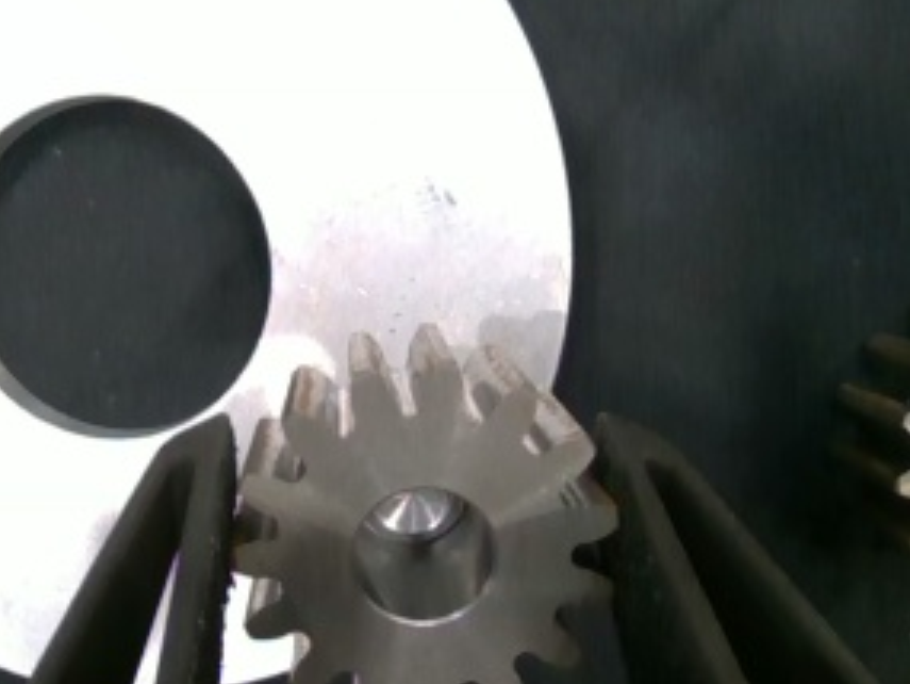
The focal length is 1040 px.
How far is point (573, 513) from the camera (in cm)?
10.6
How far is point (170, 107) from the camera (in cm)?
15.0
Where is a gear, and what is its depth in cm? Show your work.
Position in the image: (359, 557)
Edge pixels: (244, 510), (591, 541)
Size in the image = √((591 - 244)² + (541 - 510)²) = 348 px
Physical size ≈ 3.6 cm
Distance = focal length · physical size / size in the image = 1040 · 3.6 / 348 = 10.8 cm
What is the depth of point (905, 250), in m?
0.150
